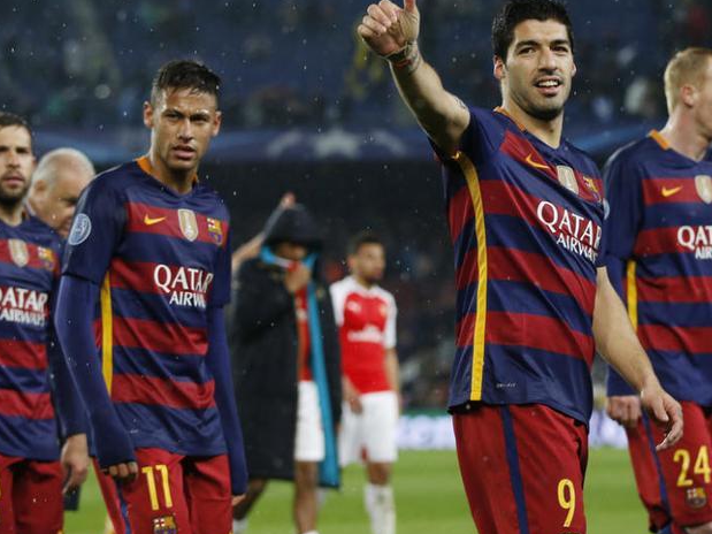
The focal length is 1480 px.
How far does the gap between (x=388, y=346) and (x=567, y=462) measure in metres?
7.32

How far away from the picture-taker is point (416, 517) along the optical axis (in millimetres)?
12167

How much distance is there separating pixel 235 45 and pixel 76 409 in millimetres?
26237

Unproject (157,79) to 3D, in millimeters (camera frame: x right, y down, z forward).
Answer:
(-653, -614, 4857)

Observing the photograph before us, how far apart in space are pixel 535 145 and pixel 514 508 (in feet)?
3.33

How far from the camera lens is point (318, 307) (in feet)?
29.7

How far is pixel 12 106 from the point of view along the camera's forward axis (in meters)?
28.7

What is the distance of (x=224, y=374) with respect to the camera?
16.1 ft

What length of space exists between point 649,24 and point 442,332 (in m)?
8.14

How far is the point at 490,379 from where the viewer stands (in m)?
3.98

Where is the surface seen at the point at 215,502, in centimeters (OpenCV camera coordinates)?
(-45, 75, 472)

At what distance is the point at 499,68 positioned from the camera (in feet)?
14.0

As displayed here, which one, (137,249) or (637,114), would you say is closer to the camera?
(137,249)

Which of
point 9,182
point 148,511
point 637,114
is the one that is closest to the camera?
point 148,511

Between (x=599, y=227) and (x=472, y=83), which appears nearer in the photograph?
(x=599, y=227)

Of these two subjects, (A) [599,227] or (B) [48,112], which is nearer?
(A) [599,227]

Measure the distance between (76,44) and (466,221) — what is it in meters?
27.2

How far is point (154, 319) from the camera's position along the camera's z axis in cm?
465

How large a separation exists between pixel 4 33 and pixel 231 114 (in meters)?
5.53

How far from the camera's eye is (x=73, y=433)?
5.82m

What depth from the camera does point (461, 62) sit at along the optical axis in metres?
28.6

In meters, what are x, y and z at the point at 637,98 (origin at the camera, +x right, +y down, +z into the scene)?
(5.25, -3.14, 27.48)

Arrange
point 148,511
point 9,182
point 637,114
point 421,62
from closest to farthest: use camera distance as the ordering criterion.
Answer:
point 421,62, point 148,511, point 9,182, point 637,114
